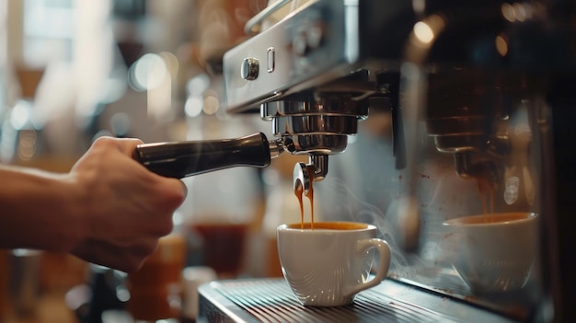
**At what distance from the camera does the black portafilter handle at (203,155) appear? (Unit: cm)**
about 78.2cm

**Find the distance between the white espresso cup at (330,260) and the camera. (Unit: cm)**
about 83.3cm

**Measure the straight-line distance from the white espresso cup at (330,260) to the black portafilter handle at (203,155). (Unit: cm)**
about 13.6cm

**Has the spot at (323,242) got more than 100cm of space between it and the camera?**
no

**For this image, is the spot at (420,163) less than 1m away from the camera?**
yes

